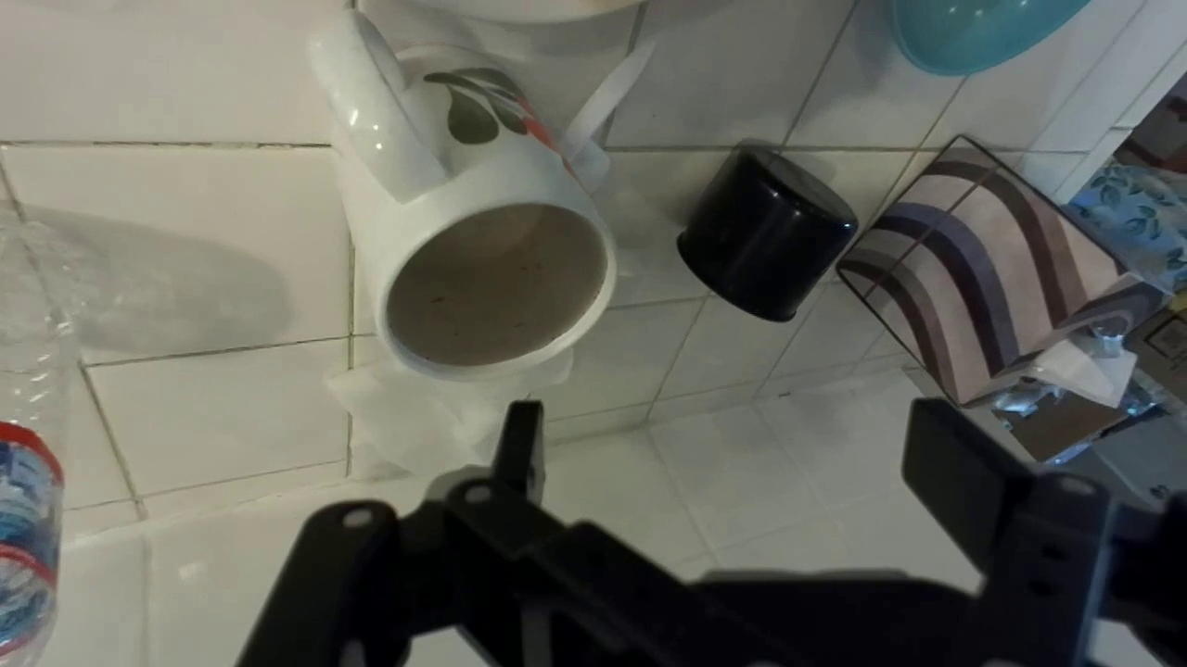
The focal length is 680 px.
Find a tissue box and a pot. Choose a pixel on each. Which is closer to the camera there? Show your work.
Tissue box: at (965, 249), depth ~ 41.2 cm
Pot: at (766, 236), depth ~ 32.2 cm
Depths: 32.2 < 41.2
Answer: pot
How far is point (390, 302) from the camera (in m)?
0.225
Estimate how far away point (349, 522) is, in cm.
10.5
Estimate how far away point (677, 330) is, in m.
0.471
